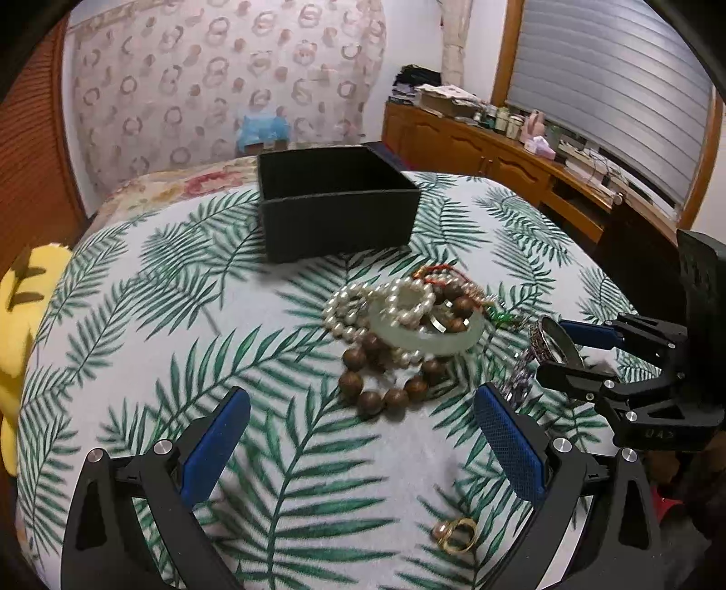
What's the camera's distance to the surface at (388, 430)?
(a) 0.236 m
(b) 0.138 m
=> b
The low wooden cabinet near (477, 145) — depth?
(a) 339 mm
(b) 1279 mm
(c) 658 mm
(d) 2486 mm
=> b
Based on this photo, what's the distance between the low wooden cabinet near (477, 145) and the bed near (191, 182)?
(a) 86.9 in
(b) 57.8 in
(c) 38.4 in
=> b
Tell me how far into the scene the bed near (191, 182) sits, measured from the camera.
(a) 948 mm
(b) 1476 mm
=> a
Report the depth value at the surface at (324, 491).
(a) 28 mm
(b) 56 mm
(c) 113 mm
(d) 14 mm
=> c
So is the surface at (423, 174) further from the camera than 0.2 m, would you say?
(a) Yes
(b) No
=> a
